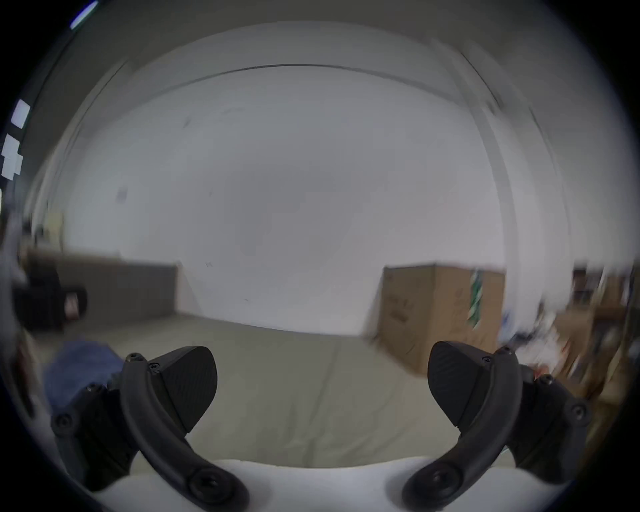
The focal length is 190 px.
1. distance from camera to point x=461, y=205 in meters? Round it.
1.4
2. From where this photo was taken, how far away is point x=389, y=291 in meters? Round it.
1.2
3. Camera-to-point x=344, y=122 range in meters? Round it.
1.4
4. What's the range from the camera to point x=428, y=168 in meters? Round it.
1.4
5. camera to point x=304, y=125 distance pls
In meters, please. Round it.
1.4
